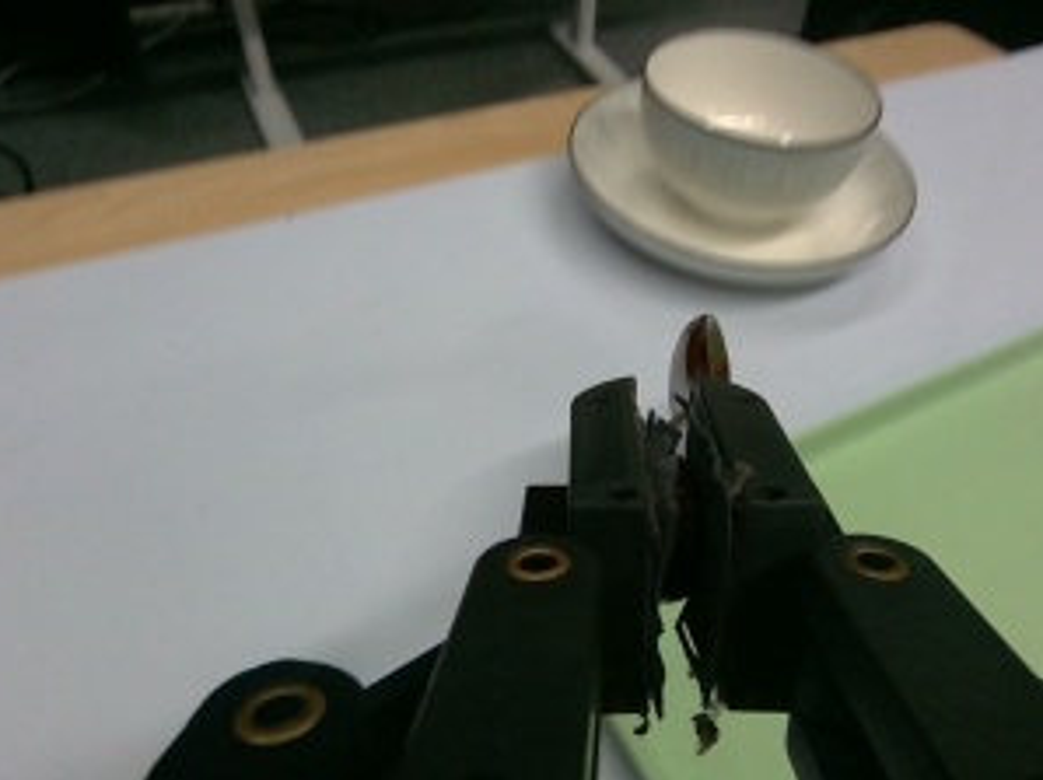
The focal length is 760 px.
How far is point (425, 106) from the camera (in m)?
1.696
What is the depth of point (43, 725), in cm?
21.9
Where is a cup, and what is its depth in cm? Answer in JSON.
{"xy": [757, 106], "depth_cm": 40.3}
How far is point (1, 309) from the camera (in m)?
0.321
